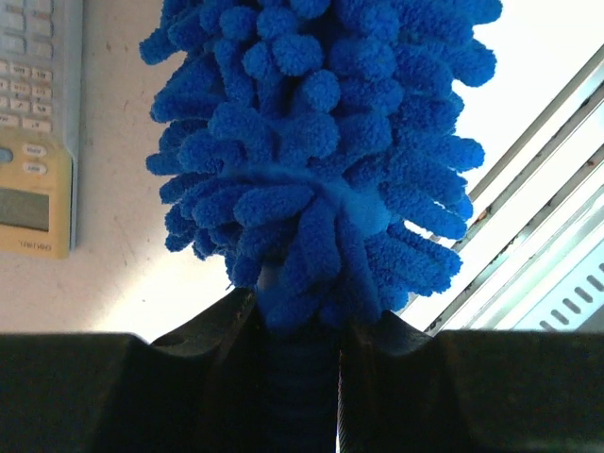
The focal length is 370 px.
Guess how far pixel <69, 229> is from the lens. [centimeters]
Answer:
22.1 centimeters
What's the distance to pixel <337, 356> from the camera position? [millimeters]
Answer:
103 millimeters
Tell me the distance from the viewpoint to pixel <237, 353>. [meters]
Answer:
0.076 meters
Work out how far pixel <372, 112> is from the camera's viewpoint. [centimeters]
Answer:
8.9 centimeters
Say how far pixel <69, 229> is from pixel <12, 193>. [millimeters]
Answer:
34 millimeters
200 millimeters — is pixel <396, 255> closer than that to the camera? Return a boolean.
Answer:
true
